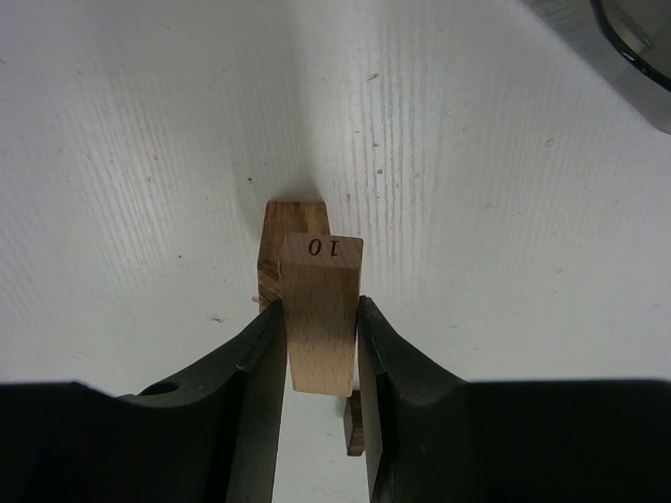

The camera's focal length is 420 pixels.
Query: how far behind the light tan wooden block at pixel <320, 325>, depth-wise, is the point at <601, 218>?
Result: about 8.2 cm
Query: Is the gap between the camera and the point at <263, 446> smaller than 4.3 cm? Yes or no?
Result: no
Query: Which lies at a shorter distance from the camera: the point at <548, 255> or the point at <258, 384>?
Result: the point at <258, 384>
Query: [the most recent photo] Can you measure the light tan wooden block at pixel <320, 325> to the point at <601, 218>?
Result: about 17.8 cm
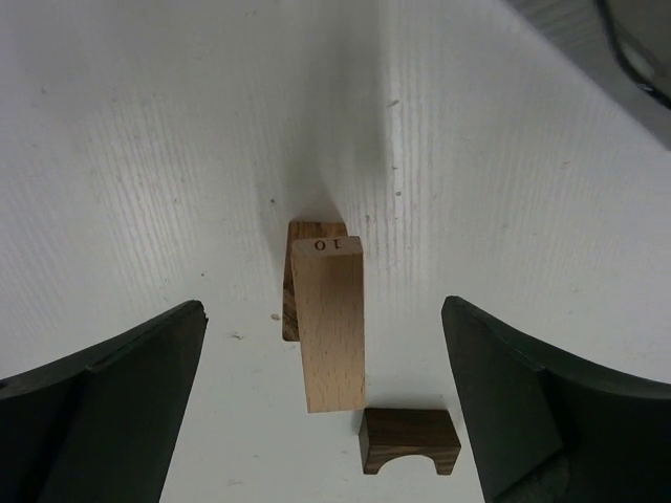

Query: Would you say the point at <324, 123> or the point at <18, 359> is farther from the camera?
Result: the point at <18, 359>
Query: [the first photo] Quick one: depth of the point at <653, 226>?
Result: about 23.3 cm
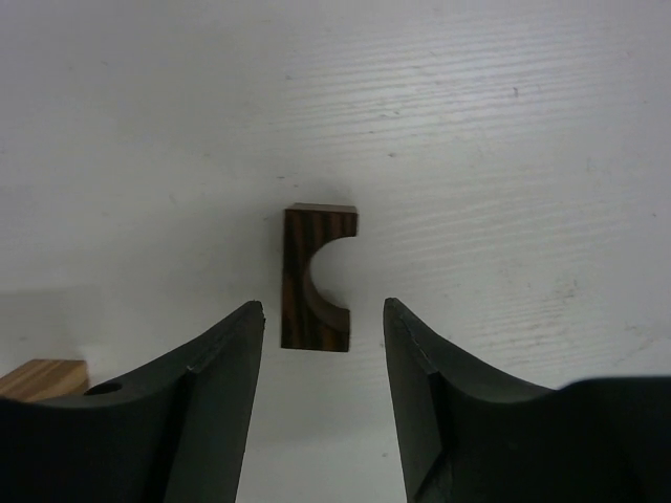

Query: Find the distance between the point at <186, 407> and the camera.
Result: about 7.3 cm
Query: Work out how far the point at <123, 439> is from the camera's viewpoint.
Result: about 5.3 cm
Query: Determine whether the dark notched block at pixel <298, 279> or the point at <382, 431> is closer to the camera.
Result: the dark notched block at pixel <298, 279>
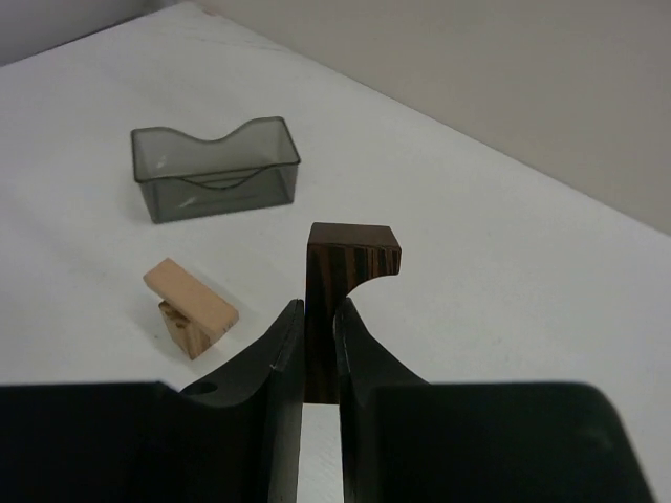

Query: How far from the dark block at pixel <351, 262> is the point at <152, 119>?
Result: about 49.8 cm
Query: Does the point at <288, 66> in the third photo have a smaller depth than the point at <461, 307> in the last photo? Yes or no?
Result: yes
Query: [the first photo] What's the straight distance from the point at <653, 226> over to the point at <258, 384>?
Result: about 24.7 cm
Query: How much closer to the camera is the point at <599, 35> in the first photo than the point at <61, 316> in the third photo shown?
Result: 2.7 cm
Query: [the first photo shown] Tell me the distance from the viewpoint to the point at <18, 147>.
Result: about 18.3 cm
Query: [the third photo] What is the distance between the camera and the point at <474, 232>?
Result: about 19.2 cm
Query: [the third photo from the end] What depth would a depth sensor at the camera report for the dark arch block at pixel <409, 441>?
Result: about 26.1 cm
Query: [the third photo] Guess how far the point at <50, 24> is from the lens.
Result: about 17.7 cm
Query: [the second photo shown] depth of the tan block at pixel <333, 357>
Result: about 16.0 cm
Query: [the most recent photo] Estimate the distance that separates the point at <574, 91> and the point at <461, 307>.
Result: about 29.2 cm
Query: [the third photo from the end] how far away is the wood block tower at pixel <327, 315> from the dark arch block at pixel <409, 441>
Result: about 15.5 cm
